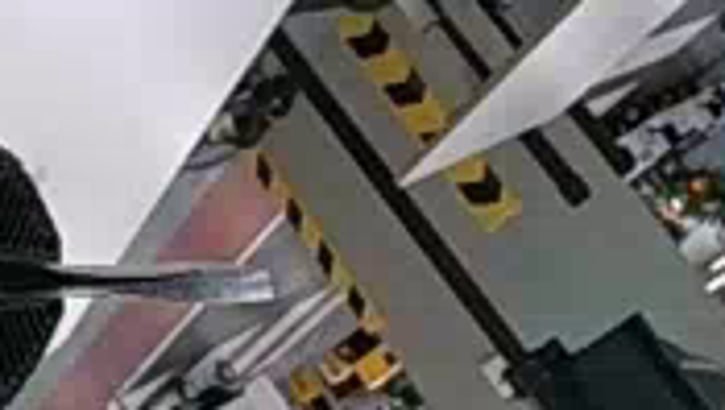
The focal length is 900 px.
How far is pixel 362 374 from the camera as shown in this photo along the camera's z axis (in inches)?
446.87

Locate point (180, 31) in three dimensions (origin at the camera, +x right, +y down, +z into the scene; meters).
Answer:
(-0.112, -0.106, 0.557)

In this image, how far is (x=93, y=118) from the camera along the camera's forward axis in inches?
22.81

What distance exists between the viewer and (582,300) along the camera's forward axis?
272.1 centimetres

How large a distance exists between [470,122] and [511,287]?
139.6 centimetres

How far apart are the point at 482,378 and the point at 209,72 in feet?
7.646

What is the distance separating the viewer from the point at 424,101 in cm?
273.1

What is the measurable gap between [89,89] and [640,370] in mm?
1512

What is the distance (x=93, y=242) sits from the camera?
30.01 inches

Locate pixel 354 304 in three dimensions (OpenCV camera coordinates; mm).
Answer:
(-30, 347, 3091)

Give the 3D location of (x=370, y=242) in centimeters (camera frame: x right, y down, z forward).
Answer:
(2.5, 12.6, 294.3)

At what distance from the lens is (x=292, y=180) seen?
10.120 ft

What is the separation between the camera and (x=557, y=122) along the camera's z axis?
9.594 feet

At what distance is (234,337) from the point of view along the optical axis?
681.1cm

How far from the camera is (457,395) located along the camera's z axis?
289.0cm
